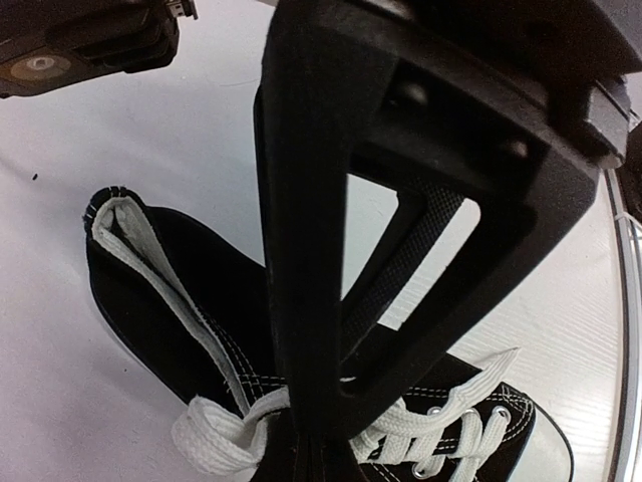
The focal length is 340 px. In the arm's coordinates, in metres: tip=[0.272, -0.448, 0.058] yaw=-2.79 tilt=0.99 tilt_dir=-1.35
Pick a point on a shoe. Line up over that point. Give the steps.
Shoe: at (179, 295)
Where the gripper would land: (313, 407)
Error right in the picture: about -0.046 m
Error up in the picture: about 0.035 m
Picture right, in the arm's axes = (cos(yaw), sin(yaw)) = (cos(-2.79), sin(-2.79)) = (-0.939, -0.344)
Picture up, in the arm's axes = (-sin(yaw), cos(yaw)) = (0.344, -0.939)
Move = error right * picture right + error up * picture up = -0.046 * (-0.939, -0.344) + 0.035 * (0.344, -0.939) = (0.055, -0.017) m
Goal = tip + move = (0.272, -0.448) + (0.055, -0.017) = (0.327, -0.465) m
Length of the move = sqrt(0.055^2 + (-0.017)^2) = 0.058 m
Lined up before moving (within 0.02 m)? 0.058 >= 0.02, so no
